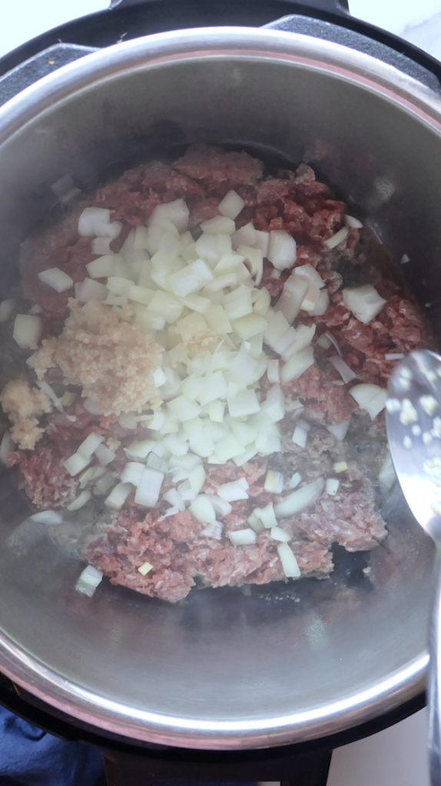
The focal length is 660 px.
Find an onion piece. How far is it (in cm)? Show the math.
Position in the image: (300, 499)
Edges: (276, 515), (324, 483)
Size in pixels = √((324 - 276)² + (515 - 483)²) = 58 px
Actual size ≈ 2.6 cm
Depth = focal length × actual size / size in pixels = 660 × 2.6 / 58 = 29.6 cm
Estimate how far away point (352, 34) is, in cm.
22.0
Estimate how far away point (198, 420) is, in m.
0.292
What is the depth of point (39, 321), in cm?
27.9
